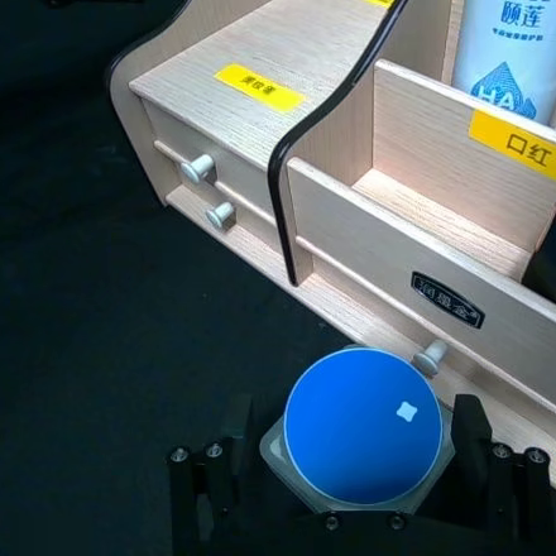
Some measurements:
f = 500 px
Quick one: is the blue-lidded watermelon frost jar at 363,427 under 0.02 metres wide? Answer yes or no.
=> No
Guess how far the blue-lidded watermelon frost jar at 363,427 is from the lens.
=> Maybe 16.8 centimetres.
